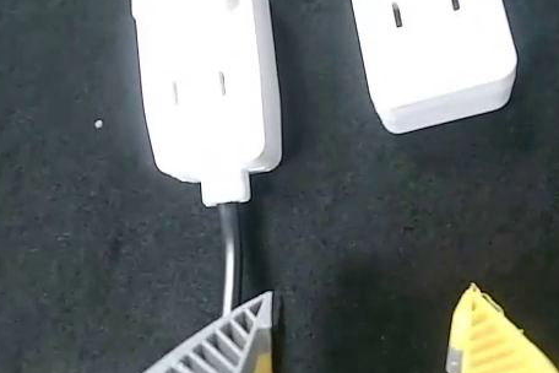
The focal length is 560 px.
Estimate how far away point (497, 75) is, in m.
0.112
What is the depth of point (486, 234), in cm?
13.0
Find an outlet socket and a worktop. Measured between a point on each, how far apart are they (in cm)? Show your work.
Outlet socket: pixel (430, 30), depth ≈ 11.6 cm
Worktop: pixel (25, 244), depth ≈ 15.7 cm
Offset across the image ≈ 11.4 cm
Depth offset = 15.7 − 11.6 = 4.1 cm
Straight-line distance = √(offset across the image² + depth offset²) = √(11.4² + 4.1²) = 12.1 cm
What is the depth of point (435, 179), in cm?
13.4
